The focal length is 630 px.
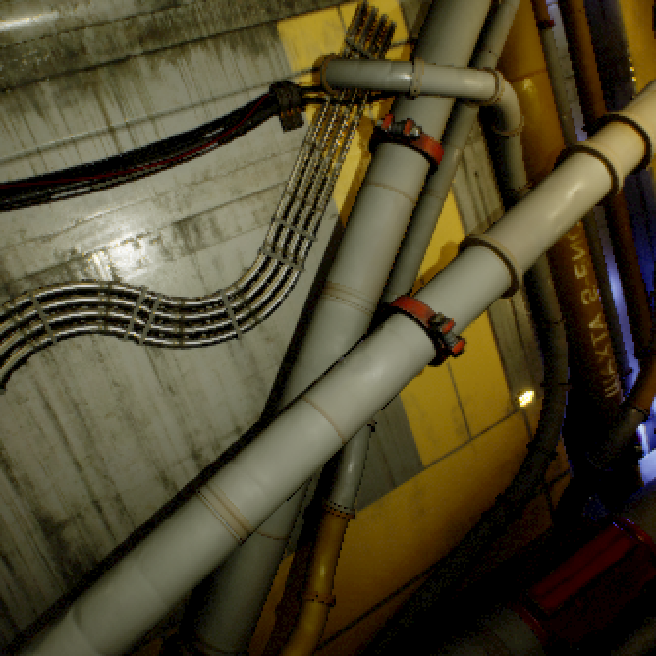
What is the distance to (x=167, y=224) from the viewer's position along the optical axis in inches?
203

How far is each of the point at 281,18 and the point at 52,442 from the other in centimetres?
403

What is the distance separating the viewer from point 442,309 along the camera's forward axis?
501cm

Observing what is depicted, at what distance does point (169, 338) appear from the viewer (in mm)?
5154

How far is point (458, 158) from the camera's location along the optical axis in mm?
5962

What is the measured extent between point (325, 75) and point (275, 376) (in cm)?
265

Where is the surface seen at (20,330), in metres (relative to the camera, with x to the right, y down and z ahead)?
(-2.30, 0.03, 4.64)

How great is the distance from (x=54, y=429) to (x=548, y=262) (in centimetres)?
526

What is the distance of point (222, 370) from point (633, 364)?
5937 millimetres

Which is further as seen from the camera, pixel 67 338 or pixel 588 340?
pixel 588 340

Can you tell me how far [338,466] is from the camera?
213 inches

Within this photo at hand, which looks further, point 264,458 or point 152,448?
point 152,448

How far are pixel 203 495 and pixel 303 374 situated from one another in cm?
129

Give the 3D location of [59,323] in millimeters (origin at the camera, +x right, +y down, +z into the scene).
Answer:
(-2050, -33, 4752)

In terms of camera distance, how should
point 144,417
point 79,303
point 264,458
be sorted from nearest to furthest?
point 264,458 → point 79,303 → point 144,417

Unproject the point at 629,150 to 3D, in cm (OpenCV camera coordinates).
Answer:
(274, -161, 581)

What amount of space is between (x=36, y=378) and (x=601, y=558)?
5.46 meters

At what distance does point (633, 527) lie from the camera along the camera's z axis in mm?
6487

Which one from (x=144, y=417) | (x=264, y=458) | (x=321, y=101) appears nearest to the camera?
(x=264, y=458)

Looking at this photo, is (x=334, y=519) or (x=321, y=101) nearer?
(x=334, y=519)

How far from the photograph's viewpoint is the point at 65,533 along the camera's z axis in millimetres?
4959

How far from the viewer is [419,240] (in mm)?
5829

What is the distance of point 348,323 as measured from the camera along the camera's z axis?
16.9 ft
